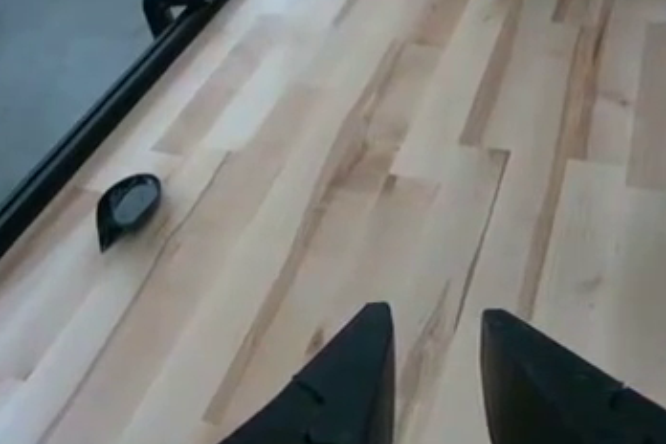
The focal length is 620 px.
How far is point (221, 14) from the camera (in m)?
0.683
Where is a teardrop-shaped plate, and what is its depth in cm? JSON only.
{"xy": [127, 203], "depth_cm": 48.9}
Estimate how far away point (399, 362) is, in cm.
38.0
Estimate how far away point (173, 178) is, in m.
0.517
